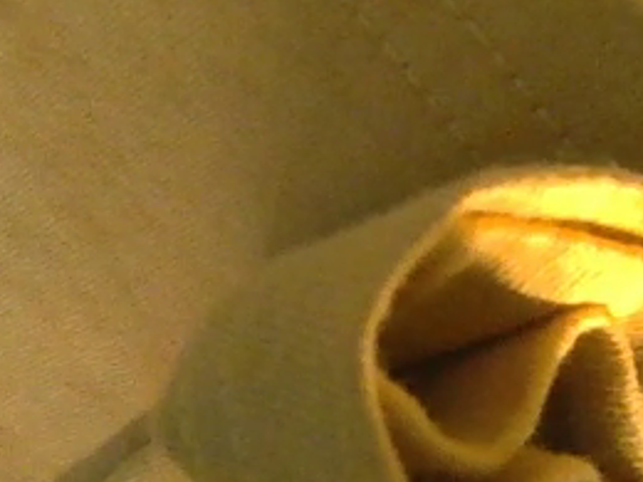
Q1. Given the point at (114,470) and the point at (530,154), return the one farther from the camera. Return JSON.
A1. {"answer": "point at (114,470)"}

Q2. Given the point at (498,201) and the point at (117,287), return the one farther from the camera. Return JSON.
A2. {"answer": "point at (117,287)"}

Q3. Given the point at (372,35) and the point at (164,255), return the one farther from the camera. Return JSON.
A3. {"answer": "point at (164,255)"}

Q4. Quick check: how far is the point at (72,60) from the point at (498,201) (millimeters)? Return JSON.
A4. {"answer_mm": 45}

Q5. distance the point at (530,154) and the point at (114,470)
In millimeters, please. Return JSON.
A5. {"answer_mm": 65}

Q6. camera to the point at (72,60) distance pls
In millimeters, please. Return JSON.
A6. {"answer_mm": 90}

